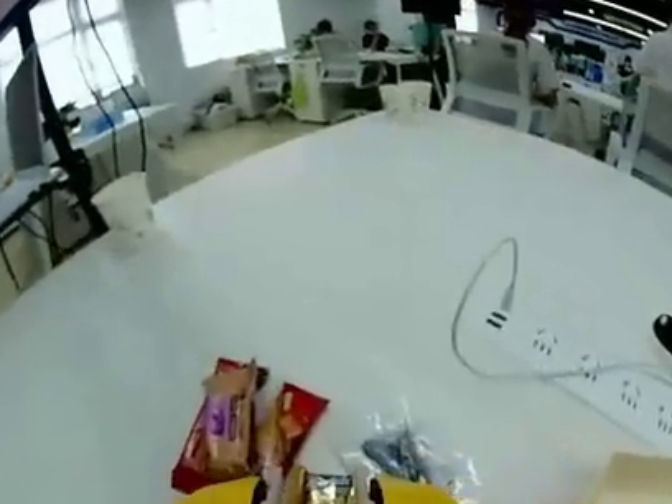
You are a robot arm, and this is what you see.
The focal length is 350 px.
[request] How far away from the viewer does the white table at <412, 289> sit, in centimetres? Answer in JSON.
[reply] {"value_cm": 28.2}
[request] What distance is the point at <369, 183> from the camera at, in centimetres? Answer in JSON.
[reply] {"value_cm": 45.3}
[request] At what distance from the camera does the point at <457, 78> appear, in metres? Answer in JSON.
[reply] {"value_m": 1.652}
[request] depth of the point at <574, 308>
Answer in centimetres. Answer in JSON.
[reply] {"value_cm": 24.7}
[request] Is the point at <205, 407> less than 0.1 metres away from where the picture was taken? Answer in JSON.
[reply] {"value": false}
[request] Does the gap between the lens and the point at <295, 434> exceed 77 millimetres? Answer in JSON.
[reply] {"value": true}
